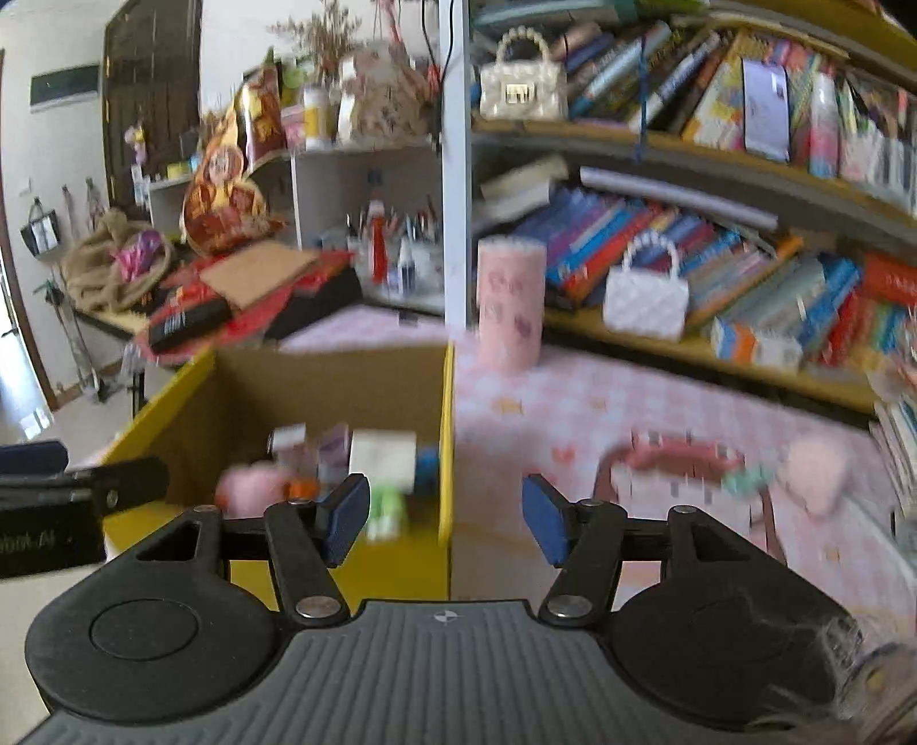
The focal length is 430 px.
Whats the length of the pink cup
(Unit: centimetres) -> 17.6
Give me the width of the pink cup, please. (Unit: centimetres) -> 8.4
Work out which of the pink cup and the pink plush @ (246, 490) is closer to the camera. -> pink plush
